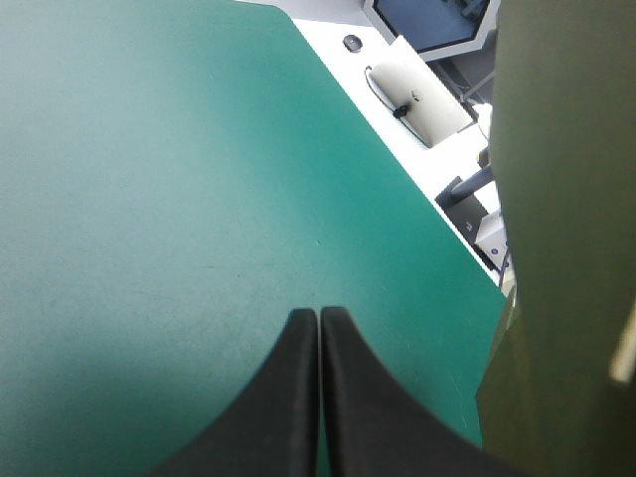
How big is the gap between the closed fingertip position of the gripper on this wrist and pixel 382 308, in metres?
0.453

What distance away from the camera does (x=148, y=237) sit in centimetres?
41.4

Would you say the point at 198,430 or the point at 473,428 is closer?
the point at 198,430

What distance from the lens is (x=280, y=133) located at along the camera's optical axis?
2.093ft

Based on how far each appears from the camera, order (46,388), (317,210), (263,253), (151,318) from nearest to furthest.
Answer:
(46,388) < (151,318) < (263,253) < (317,210)

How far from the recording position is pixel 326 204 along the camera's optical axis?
610mm

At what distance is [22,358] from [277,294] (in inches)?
8.66

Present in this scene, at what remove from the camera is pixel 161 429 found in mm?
334

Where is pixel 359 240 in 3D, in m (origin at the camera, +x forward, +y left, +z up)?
(0.610, -0.056, -0.033)

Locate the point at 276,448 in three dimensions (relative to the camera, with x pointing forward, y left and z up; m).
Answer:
(0.064, 0.005, -0.030)

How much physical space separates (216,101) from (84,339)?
333mm

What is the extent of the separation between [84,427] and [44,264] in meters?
0.115

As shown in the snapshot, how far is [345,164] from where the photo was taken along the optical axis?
0.701 meters

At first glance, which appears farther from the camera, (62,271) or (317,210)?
(317,210)

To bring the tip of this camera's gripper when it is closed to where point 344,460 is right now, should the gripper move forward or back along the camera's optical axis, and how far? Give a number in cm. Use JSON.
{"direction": "back", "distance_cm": 5.7}

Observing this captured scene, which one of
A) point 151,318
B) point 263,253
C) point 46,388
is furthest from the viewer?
point 263,253

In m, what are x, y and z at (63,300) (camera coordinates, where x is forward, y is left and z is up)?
(0.340, 0.172, -0.059)

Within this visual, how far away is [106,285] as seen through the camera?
1.204 ft

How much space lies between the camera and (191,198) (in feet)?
1.546

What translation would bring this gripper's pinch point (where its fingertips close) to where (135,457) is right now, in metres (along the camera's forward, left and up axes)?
(0.194, 0.115, -0.123)

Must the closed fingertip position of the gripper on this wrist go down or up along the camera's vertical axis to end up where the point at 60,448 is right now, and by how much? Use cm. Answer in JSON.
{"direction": "down", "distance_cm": 10.6}

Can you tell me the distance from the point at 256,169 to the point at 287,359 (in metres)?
0.481

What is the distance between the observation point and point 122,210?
16.28 inches

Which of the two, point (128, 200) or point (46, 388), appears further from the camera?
point (128, 200)

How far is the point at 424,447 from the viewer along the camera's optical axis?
0.207 feet

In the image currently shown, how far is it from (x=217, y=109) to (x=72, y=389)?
354 mm

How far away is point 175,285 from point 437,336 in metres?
0.342
